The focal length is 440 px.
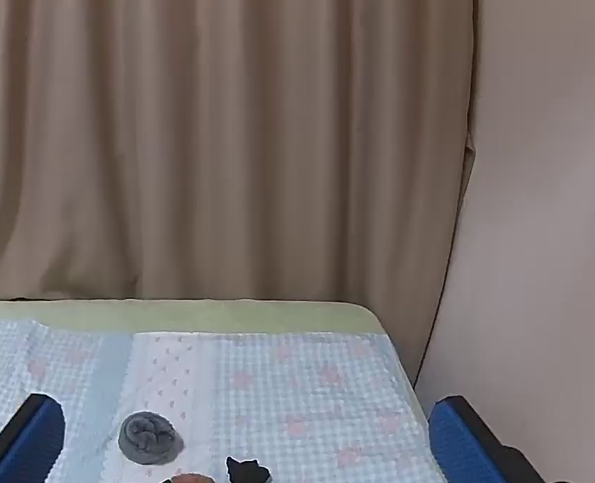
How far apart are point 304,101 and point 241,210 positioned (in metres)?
0.277

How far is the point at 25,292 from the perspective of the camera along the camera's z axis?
36.31 inches

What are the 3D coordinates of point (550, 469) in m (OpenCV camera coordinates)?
(0.427, 0.352, 0.547)

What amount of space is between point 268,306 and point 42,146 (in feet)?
2.136

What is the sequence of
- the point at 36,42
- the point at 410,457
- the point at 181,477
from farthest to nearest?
the point at 36,42 > the point at 410,457 > the point at 181,477

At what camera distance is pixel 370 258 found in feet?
3.351

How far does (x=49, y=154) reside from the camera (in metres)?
0.846

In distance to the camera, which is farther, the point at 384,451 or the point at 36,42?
the point at 36,42

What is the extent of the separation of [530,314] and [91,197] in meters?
0.927

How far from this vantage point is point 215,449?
2.075ft

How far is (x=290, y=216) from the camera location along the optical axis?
100.5 centimetres

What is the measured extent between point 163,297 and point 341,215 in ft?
1.548

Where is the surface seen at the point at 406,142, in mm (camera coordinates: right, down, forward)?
(236, -210, 893)

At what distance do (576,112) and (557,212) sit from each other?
0.535 feet

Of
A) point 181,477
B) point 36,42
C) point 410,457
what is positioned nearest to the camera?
point 181,477

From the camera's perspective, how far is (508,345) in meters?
0.726

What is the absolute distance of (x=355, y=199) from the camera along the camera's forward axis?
99.6 centimetres

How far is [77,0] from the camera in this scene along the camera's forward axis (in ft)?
2.354

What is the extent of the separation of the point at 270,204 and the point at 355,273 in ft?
0.886

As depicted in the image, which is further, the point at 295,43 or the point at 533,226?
the point at 295,43

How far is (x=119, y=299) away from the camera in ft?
3.237

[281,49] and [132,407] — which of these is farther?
[281,49]

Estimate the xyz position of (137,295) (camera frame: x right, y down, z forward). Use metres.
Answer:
(-0.400, 0.134, 1.037)
